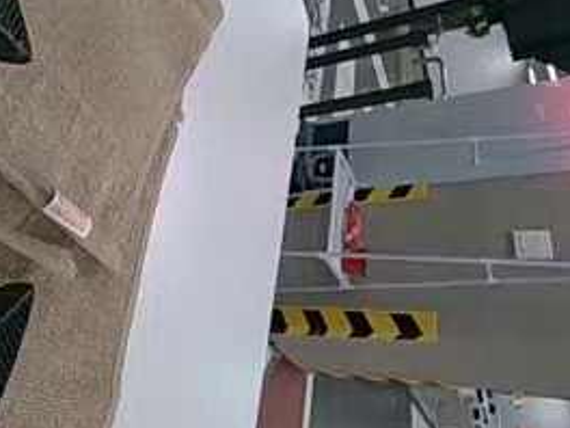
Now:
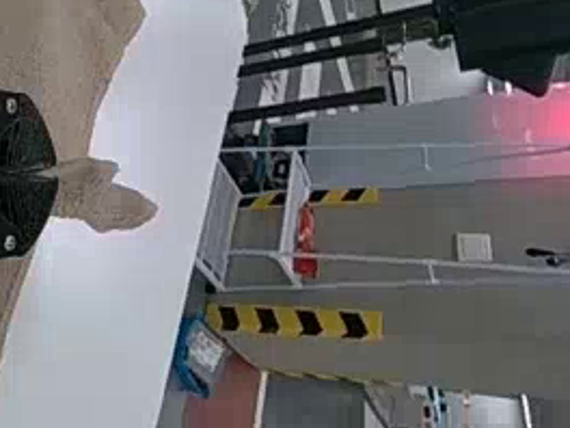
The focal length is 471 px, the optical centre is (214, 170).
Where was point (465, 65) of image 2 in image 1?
[519, 54]
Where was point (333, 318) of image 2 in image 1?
[384, 320]
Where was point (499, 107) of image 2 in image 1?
[553, 95]
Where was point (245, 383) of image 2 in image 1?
[292, 386]
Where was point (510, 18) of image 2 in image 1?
[567, 2]
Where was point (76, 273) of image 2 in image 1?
[180, 287]
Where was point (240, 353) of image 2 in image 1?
[287, 356]
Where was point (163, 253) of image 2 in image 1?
[251, 263]
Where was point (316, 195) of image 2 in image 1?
[361, 193]
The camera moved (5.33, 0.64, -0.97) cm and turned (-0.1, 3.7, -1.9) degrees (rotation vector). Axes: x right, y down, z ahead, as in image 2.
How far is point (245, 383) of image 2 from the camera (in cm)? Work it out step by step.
Match in image 1: (292, 386)
Lens distortion: small
Corrected for the turn = (292, 386) rotated by (0.1, -3.7, 1.9) degrees = (254, 385)
Disparity in x = 254 - 245 = 9 px, too small to triangulate
Depth ~ 259.7 cm
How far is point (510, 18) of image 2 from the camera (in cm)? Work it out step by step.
Match in image 1: (567, 2)
Lens distortion: small
Corrected for the turn = (567, 2) rotated by (0.1, -3.7, 1.9) degrees = (527, 19)
Disparity in x = 527 - 510 = 17 px
Pixels from centre = 527 - 214 = 313 px
Depth = (focal length * move right - pixels from centre * move ahead) / disparity = (471 * 5.33 - 313 * (-0.97)) / 17 = (2510.43 - (-303.61)) / 17 = 2814.04 / 17 = 165.5 cm
